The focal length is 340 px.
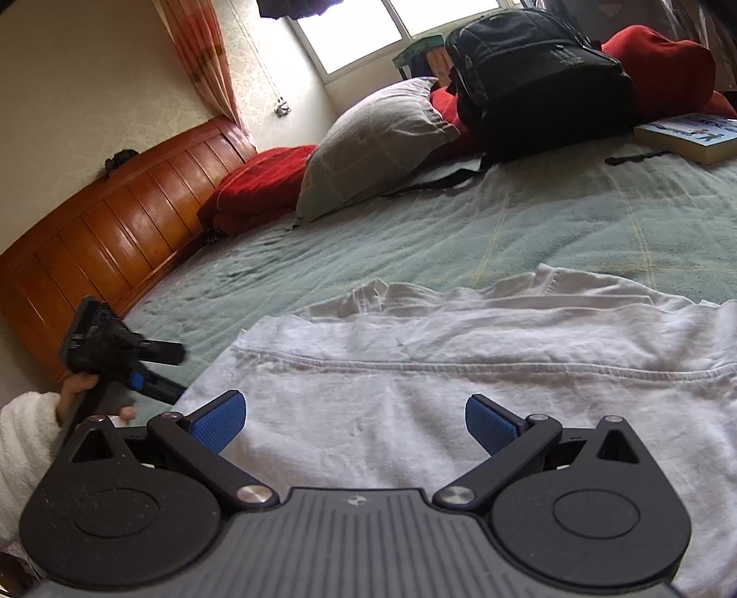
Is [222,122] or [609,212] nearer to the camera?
[609,212]

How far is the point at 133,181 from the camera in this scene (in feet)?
3.828

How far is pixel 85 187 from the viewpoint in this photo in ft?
3.295

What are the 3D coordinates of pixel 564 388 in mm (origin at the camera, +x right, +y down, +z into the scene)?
(113, 40, 161)

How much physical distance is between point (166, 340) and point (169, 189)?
105.9 centimetres

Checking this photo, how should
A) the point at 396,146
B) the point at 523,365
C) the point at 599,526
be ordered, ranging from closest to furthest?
1. the point at 599,526
2. the point at 523,365
3. the point at 396,146

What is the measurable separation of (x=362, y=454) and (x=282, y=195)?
3.130ft

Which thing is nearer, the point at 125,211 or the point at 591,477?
the point at 591,477

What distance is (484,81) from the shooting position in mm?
451

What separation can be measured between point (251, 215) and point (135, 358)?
3.088ft

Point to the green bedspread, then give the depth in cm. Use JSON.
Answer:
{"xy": [369, 244], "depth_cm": 49.4}

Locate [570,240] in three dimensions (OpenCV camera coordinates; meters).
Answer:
(0.199, -0.071, 0.273)

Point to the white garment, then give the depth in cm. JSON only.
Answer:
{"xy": [461, 382], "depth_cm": 20.4}

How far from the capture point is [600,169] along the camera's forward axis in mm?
357

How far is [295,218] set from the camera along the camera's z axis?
2.779 feet

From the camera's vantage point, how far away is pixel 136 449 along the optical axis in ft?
0.239

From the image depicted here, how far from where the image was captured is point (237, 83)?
1.685 meters

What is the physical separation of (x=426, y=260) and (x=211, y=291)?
0.508 metres

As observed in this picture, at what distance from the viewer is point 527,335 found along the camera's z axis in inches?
7.95
